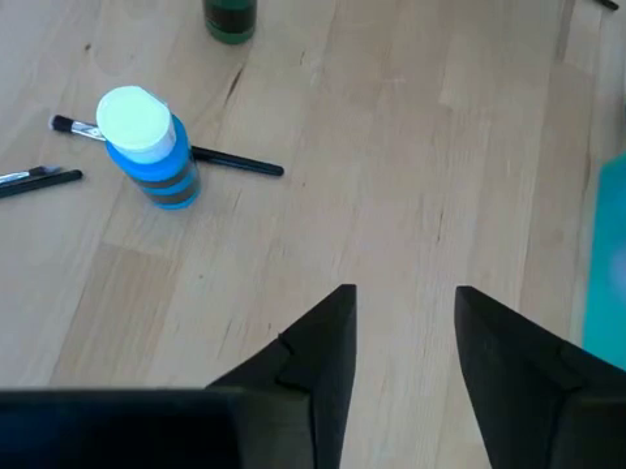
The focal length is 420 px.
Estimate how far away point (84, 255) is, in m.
0.241
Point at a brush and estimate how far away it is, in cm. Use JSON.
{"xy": [64, 124], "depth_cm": 24.5}
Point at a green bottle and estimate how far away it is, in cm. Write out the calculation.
Position in the image: (240, 24)
Edge pixels: (206, 22), (254, 22)
Size in the image = 254 − 206 = 48 px
Real size ≈ 3.0 cm
Distance = focal length × real size ÷ size in the image = 420 × 3.0 ÷ 48 = 26.2 cm
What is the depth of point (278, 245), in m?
0.274
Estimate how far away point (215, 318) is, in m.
0.256
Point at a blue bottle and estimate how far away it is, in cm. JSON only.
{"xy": [148, 145], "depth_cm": 16.9}
